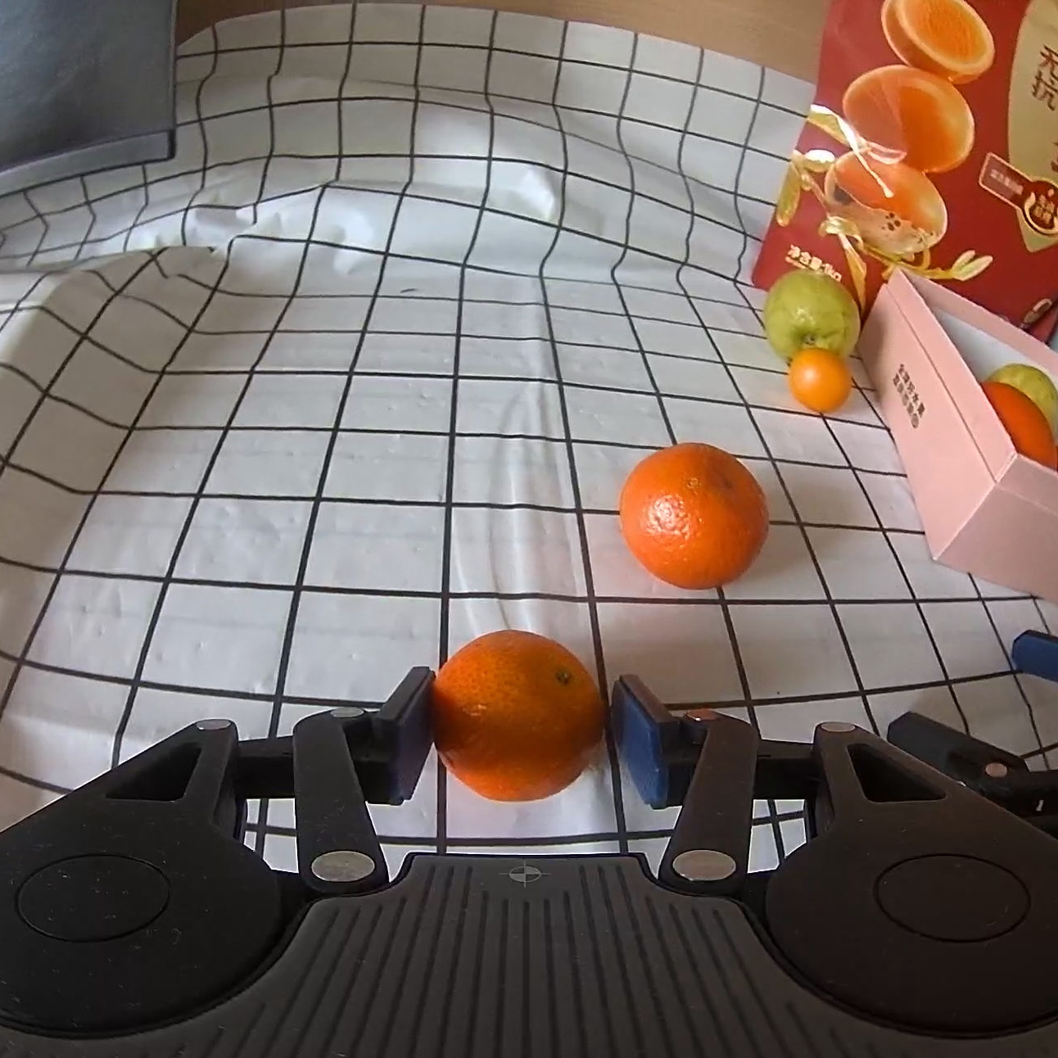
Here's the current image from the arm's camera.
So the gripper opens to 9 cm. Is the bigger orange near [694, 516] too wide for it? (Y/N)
N

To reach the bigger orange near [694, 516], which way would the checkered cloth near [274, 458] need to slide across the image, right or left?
right

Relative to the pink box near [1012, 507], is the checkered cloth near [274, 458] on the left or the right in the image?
left

